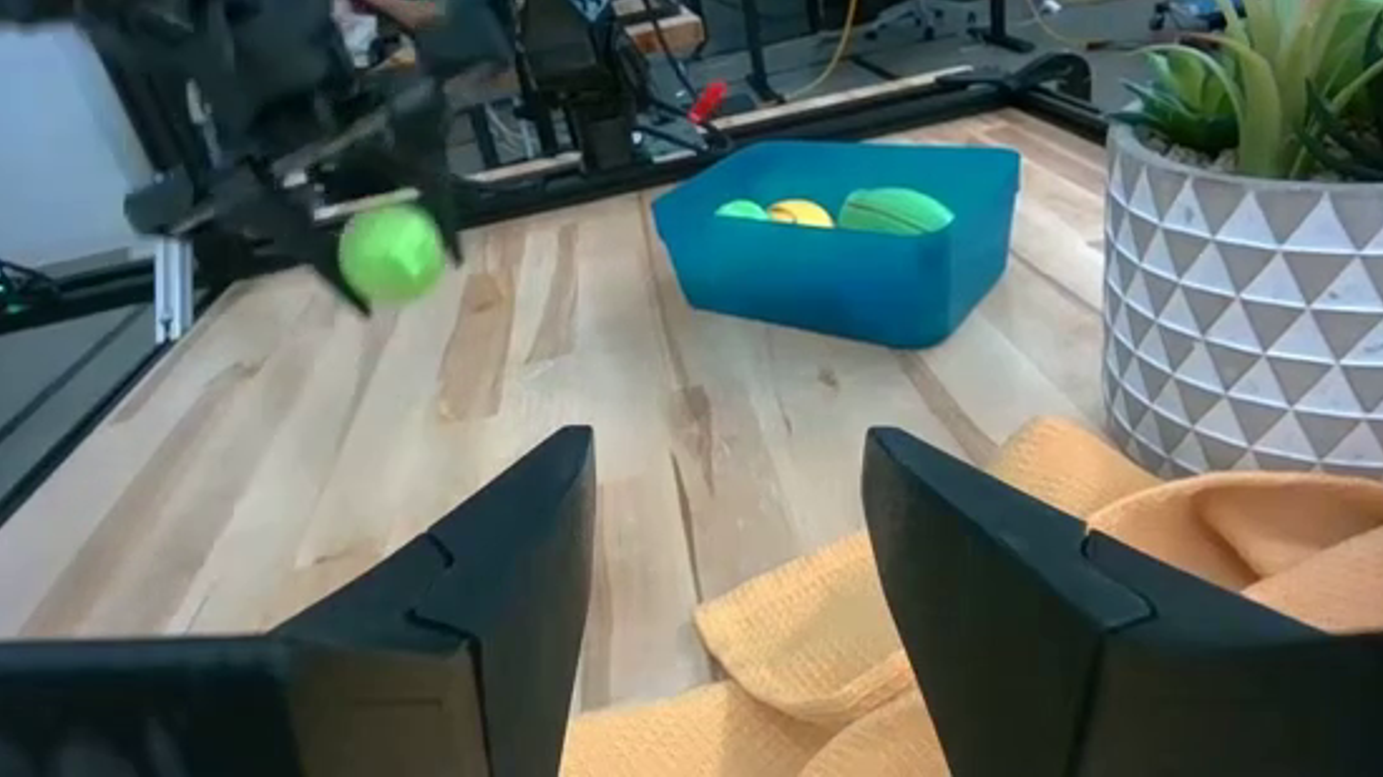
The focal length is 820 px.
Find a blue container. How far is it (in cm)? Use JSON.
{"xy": [881, 287], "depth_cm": 40.6}
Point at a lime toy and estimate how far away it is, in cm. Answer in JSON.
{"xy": [393, 260], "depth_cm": 37.6}
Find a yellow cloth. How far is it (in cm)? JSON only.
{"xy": [1349, 551], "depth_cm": 22.9}
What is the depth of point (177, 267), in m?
0.667
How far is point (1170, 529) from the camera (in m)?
0.250
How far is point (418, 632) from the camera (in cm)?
5.8
